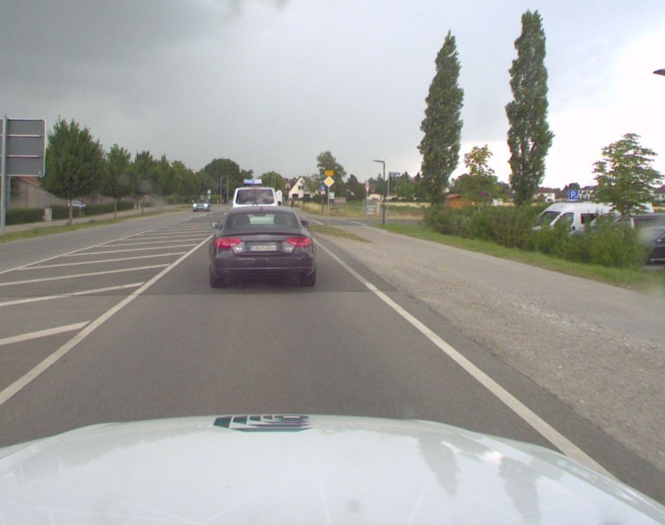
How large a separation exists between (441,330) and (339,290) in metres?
2.91

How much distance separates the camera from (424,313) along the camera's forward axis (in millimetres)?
7868

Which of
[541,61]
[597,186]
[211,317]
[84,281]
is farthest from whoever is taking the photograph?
[541,61]

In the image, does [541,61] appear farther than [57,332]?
Yes

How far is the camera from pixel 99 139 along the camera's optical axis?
39185 millimetres

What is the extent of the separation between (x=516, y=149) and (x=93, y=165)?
3340 centimetres

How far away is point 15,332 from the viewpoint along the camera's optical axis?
6374mm

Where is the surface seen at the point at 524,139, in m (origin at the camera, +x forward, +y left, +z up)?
(49.78, -15.50, 10.19)

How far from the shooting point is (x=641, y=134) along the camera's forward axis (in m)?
21.0

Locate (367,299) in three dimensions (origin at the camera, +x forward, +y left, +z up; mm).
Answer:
(8826, -451, -512)

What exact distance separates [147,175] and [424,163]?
30059 mm

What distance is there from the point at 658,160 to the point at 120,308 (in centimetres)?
1972

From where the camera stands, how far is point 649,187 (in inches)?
828

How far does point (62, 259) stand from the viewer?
1417 centimetres

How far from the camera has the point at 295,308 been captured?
800cm

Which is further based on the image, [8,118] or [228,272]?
[8,118]

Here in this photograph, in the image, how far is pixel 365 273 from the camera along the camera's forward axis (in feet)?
38.7

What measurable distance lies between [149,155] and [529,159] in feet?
127

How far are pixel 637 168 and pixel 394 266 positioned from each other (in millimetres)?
12609

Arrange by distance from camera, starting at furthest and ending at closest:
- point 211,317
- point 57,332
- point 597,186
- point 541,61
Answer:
point 541,61, point 597,186, point 211,317, point 57,332

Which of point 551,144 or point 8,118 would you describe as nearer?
point 8,118

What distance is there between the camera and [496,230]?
27051 millimetres

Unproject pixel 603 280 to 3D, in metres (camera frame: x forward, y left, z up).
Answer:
(13.22, -5.55, -0.29)
